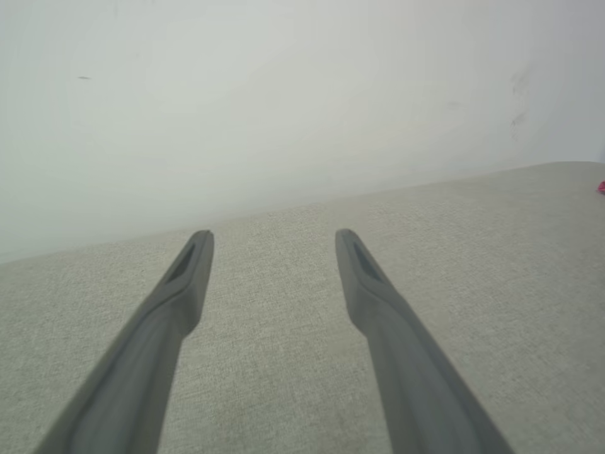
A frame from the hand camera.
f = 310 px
which nearer pixel (349, 268) vs pixel (148, 152) - pixel (349, 268)
foreground pick, pixel (265, 415) vs pixel (37, 19) - pixel (265, 415)
pixel (522, 335) depth (from camera) - 21.7 cm
